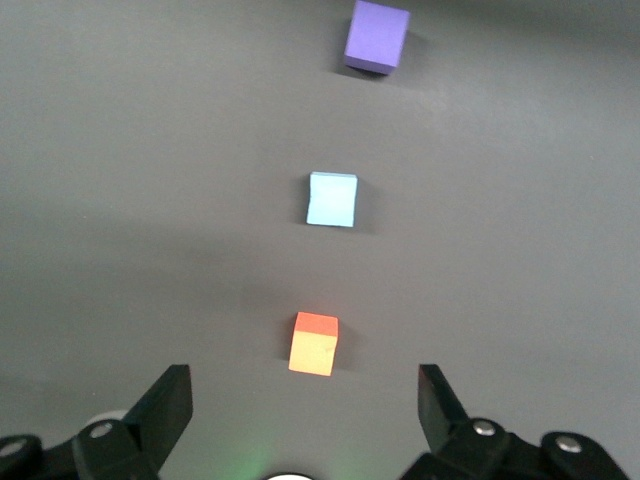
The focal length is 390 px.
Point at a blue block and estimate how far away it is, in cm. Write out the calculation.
Pixel: (332, 202)
Opposite edges: (330, 225), (334, 173)
Apparent size = √((334 - 330)² + (225 - 173)²) = 52 px
True size ≈ 6.6 cm
Depth = focal length × true size / apparent size = 390 × 6.6 / 52 = 49.5 cm
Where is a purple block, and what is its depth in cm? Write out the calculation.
Pixel: (378, 25)
Opposite edges: (349, 32), (402, 43)
Apparent size = √((402 - 349)² + (43 - 32)²) = 54 px
True size ≈ 6.2 cm
Depth = focal length × true size / apparent size = 390 × 6.2 / 54 = 44.8 cm
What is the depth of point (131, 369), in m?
0.61
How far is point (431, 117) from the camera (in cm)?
51.5
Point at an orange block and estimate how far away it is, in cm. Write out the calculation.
Pixel: (314, 344)
Opposite edges: (310, 372), (318, 315)
Apparent size = √((318 - 310)² + (372 - 315)²) = 58 px
True size ≈ 8.2 cm
Depth = focal length × true size / apparent size = 390 × 8.2 / 58 = 55.1 cm
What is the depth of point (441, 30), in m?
0.49
